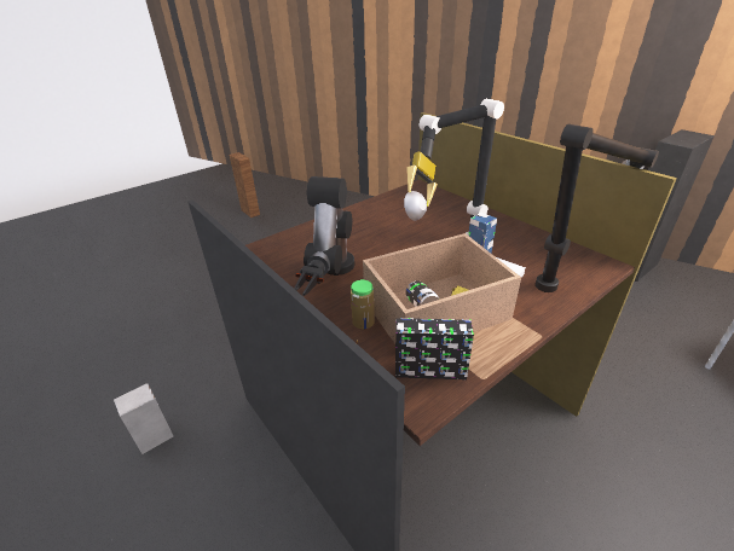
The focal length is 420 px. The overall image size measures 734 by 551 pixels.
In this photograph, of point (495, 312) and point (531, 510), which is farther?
point (531, 510)

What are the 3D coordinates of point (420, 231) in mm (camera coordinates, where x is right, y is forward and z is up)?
(236, 1891, 196)

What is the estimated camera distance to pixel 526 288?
1533mm

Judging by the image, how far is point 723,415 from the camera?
2.12 meters

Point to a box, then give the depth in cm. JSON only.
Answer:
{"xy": [433, 348], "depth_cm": 113.3}

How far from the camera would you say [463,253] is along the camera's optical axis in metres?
1.54

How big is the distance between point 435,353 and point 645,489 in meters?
1.41

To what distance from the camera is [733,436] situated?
6.646 ft

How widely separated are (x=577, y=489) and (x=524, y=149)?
1481 mm

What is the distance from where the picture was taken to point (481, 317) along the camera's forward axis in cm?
132.6

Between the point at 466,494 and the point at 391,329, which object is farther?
the point at 466,494

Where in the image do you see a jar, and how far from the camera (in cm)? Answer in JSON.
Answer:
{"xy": [362, 303], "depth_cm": 131.0}

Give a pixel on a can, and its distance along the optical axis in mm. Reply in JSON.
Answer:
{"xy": [420, 294], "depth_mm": 1311}

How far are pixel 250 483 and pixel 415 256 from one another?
128.7 centimetres

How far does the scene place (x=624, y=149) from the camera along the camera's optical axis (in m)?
1.32

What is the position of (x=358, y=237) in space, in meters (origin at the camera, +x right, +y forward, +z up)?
(-0.039, 1.863, 0.167)

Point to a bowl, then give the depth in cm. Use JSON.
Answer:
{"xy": [415, 204], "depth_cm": 141.8}

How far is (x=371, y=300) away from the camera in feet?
4.34

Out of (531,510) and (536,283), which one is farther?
(531,510)

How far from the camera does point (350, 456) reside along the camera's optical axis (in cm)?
124.6

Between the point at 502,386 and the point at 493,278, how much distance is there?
1118mm
